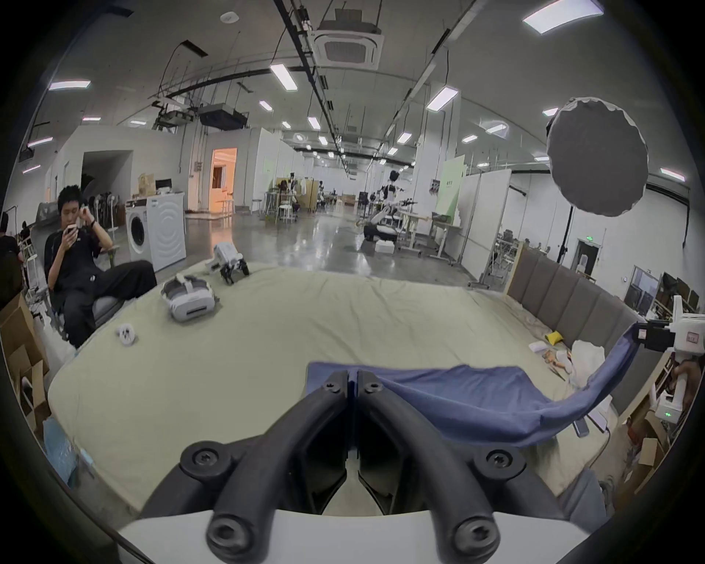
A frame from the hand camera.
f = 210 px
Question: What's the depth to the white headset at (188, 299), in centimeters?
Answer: 52.2

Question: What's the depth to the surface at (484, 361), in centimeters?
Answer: 57.0

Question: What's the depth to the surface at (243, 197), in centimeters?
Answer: 580.6

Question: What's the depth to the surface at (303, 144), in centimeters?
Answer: 633.5

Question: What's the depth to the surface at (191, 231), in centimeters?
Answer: 363.1

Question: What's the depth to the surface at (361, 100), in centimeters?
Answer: 532.3

